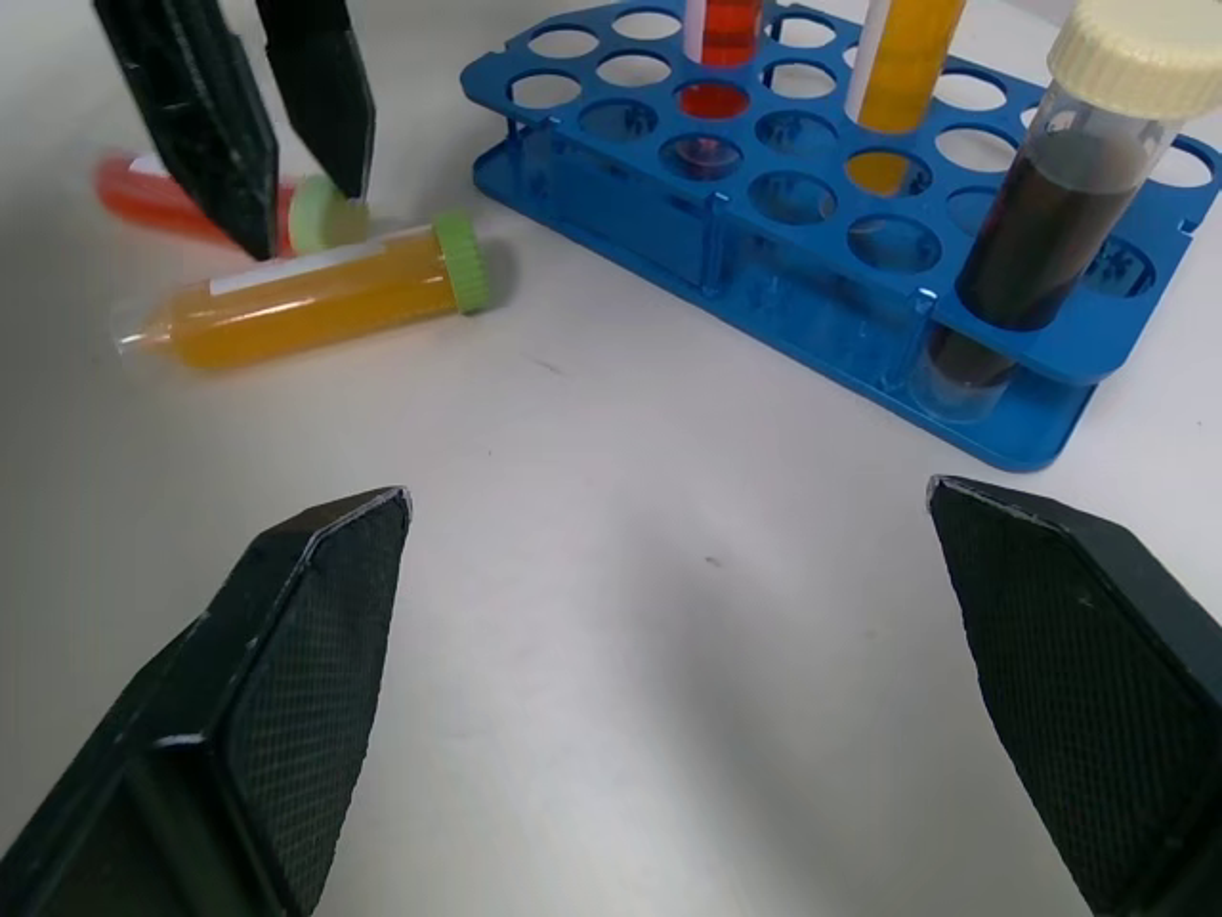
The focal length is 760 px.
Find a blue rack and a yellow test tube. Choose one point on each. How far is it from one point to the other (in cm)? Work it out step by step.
Blue rack: pixel (739, 211), depth ≈ 23.6 cm
Yellow test tube: pixel (302, 304), depth ≈ 24.3 cm
Gap in the image plane ≈ 14.2 cm
Depth gap = 24.3 − 23.6 = 0.7 cm
Total distance = √(gap in the image plane² + depth gap²) = √(14.2² + 0.7²) = 14.2 cm
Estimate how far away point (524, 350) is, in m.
0.258
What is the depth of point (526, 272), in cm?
28.1
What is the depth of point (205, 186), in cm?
18.9
